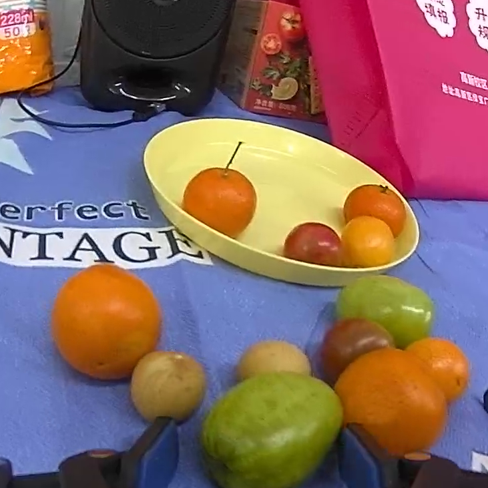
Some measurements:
The vertical direction in the picture that takes the yellow plate at pixel [303, 179] to the green apple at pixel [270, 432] is down.
toward the green apple, the camera-relative depth direction for the yellow plate at pixel [303, 179]: closer
